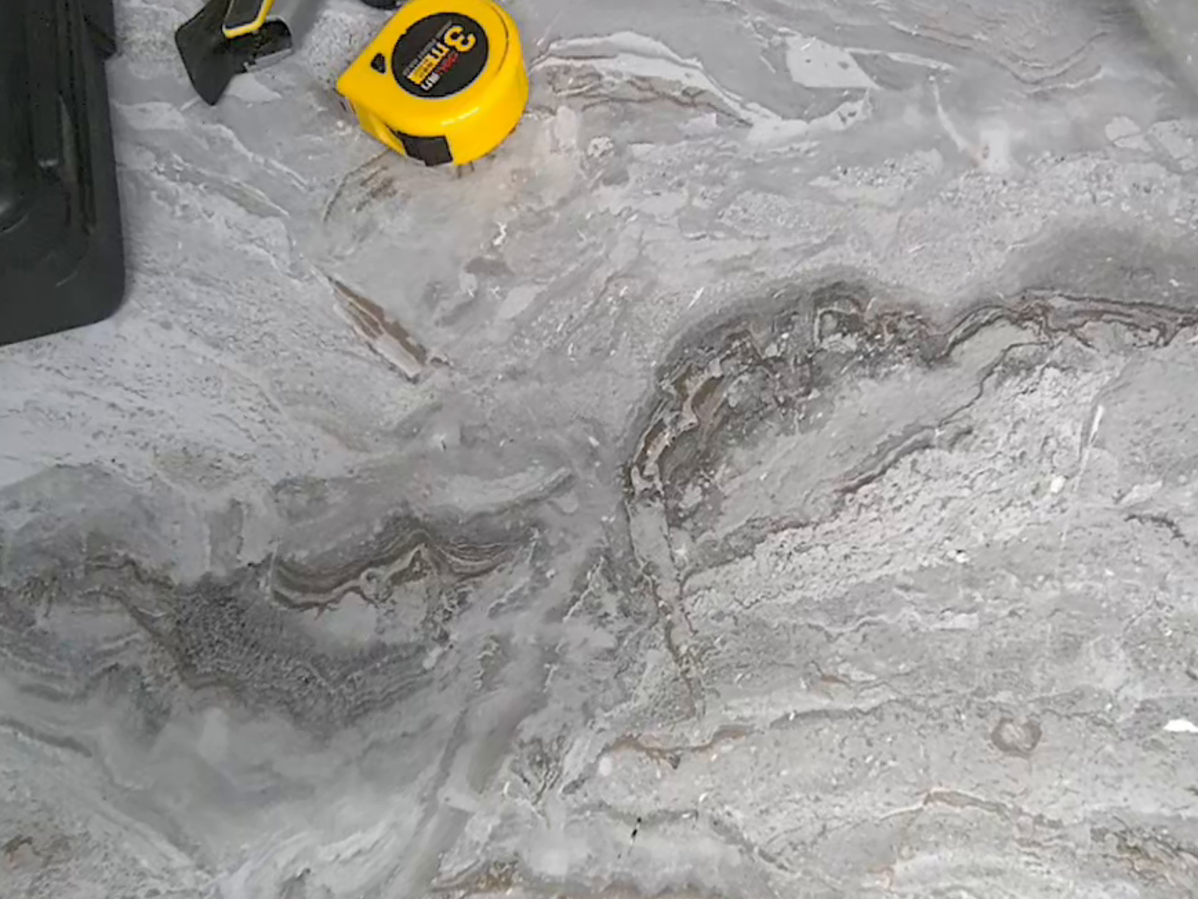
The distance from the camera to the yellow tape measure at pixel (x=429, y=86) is 32cm.
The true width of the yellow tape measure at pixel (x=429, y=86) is 6cm.
